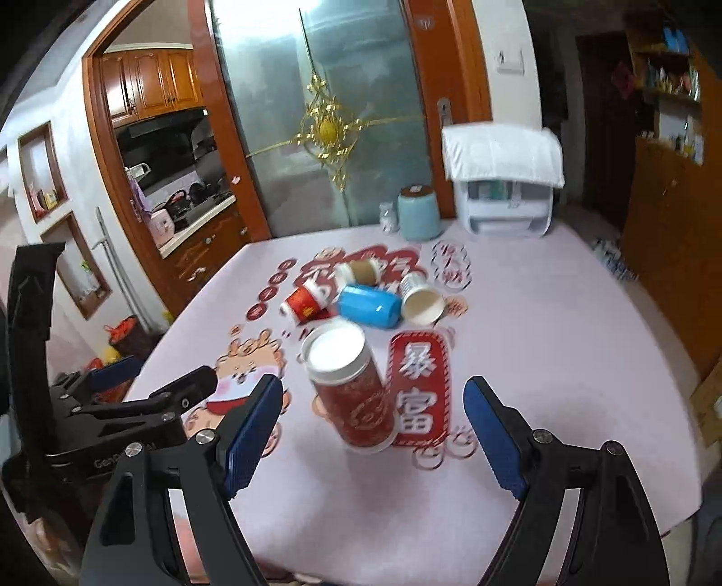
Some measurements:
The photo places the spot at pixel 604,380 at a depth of 0.329 m.
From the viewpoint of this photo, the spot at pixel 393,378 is 0.431 m away.
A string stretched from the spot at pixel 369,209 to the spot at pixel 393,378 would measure 0.664 m.
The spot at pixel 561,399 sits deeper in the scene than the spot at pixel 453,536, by 0.101 m.
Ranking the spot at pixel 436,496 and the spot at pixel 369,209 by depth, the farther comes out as the spot at pixel 369,209.
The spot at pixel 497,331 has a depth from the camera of 0.461 m.
